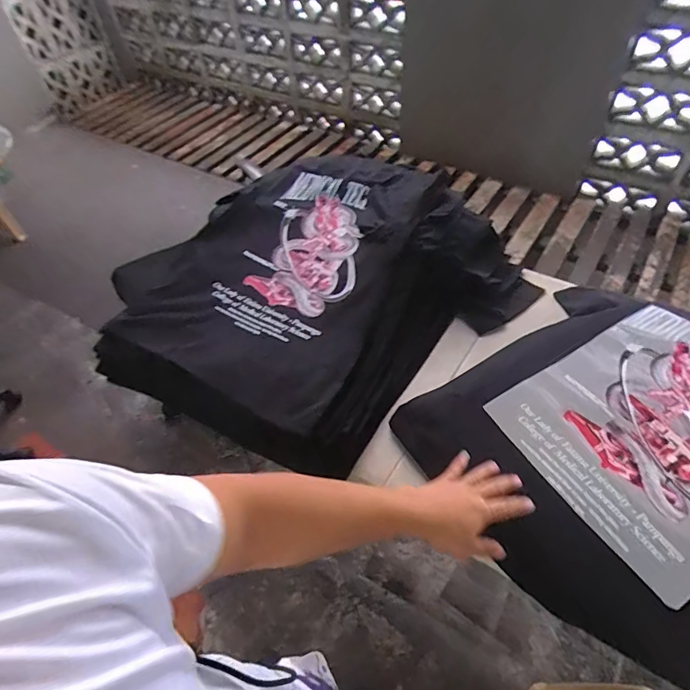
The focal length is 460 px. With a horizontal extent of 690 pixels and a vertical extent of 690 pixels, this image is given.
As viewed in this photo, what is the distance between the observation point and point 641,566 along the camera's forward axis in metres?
0.57

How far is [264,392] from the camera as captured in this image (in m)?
0.77

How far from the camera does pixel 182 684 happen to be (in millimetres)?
233

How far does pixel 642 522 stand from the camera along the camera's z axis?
60.7 centimetres

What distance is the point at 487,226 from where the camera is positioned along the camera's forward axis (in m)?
1.01

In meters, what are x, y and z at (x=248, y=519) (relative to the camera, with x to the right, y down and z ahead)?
(-0.088, 0.159, 0.415)

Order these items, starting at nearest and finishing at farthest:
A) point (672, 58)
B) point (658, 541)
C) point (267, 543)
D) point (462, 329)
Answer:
point (267, 543) < point (658, 541) < point (462, 329) < point (672, 58)

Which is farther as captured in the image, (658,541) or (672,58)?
(672,58)

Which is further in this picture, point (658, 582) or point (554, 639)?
point (554, 639)

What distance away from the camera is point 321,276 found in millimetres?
978

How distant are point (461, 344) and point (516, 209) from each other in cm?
206.0

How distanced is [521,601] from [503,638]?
0.354 feet

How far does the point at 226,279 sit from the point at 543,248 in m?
1.96

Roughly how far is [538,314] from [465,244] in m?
0.21

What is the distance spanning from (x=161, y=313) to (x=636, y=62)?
2.40 metres

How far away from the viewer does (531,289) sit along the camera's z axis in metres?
0.98

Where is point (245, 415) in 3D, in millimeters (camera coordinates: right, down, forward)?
(-164, 116, 751)

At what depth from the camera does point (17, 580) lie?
192 millimetres

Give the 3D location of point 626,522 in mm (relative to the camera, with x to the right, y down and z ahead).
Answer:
(376, 237, 609)

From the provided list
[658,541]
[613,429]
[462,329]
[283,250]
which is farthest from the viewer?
[283,250]

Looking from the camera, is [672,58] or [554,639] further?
[672,58]

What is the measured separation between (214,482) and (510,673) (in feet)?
3.89

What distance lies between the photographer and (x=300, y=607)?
1.32m
